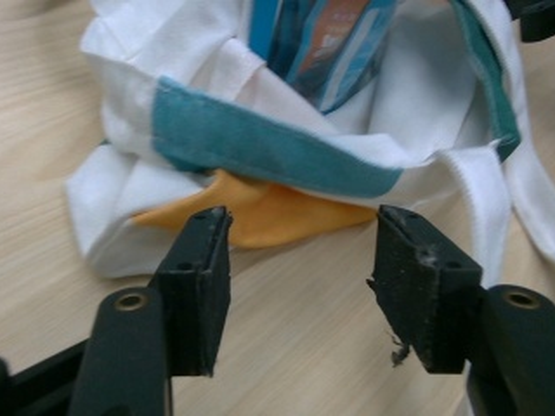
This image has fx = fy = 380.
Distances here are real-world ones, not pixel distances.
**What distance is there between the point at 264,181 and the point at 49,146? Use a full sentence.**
Measured in 3D, the distance from the point at 264,181 to the point at 49,146 is 12 cm.

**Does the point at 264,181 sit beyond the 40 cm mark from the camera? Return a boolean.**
False

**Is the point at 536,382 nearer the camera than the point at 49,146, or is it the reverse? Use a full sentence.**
In the comparison between the point at 536,382 and the point at 49,146, the closer to the camera is the point at 536,382.

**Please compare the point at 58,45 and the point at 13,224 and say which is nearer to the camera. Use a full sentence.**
Between the point at 58,45 and the point at 13,224, the lens is nearest to the point at 13,224.

